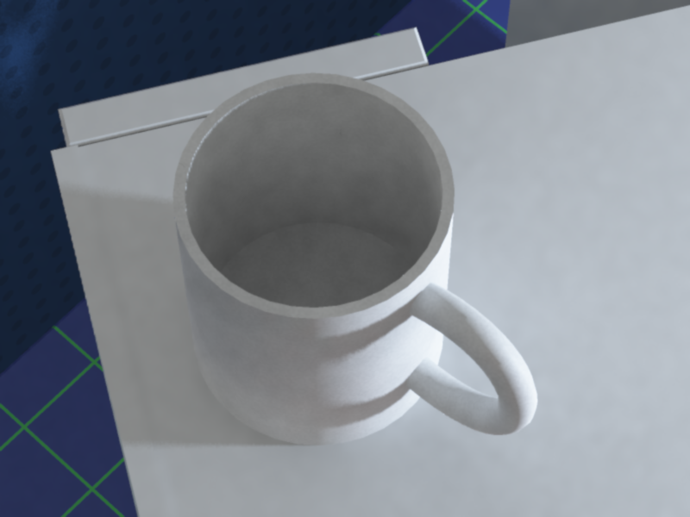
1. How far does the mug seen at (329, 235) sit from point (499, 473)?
8.6 cm.
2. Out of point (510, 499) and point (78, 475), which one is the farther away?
Point (78, 475).
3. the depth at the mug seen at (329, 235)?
64.1 cm.
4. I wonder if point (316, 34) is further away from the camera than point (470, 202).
Yes.
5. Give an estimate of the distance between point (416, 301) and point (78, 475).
50.2 cm.
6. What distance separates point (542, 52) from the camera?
67.5 cm.
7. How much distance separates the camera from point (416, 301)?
55.9 cm.
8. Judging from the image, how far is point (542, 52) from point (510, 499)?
14.6 cm.
